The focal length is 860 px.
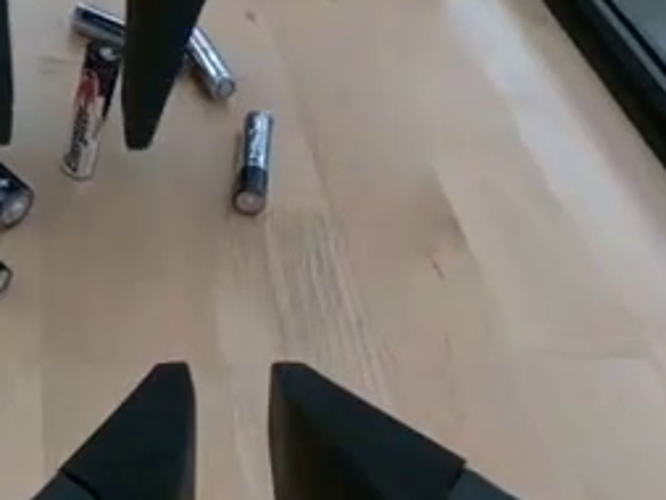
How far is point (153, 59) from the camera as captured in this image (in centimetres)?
22.9

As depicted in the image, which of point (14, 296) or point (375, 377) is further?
point (375, 377)

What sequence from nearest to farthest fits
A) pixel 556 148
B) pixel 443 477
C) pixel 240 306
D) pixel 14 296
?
1. pixel 443 477
2. pixel 14 296
3. pixel 240 306
4. pixel 556 148

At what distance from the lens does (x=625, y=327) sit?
0.297m

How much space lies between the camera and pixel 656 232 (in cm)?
34.5

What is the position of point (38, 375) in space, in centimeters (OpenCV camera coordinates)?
(-7.0, 3.0, 19.6)

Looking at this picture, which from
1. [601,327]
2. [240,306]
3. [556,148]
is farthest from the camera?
[556,148]

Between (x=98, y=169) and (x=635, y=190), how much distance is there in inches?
8.37

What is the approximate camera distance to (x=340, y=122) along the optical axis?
0.321 metres

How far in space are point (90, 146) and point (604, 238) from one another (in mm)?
188

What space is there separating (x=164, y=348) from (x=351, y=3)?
224mm

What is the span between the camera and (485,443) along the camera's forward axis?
0.239 meters

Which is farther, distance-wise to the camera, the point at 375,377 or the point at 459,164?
the point at 459,164

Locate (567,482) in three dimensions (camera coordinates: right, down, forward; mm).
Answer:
(59, 61, 241)

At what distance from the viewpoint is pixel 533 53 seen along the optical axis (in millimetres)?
414

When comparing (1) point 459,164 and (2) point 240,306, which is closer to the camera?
(2) point 240,306

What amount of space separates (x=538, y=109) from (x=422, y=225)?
11.2 centimetres

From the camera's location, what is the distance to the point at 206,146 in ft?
0.925

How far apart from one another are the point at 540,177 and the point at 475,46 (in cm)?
8.7

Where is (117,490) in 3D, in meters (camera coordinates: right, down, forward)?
(-0.018, 0.020, 0.069)

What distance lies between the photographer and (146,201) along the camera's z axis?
253 millimetres

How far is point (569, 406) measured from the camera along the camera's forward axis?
262 millimetres

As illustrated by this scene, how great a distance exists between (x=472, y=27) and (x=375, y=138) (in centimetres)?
12.0
